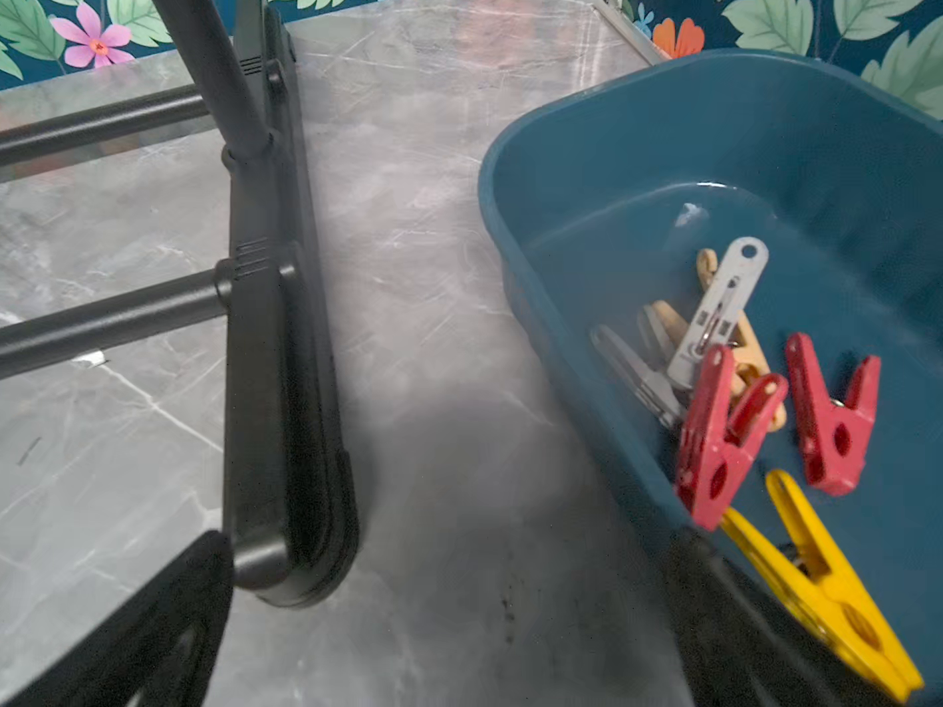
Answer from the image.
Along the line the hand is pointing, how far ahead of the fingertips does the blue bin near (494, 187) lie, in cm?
11.1 cm
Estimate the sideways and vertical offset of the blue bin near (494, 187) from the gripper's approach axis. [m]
Right: 0.021 m, up: 0.047 m
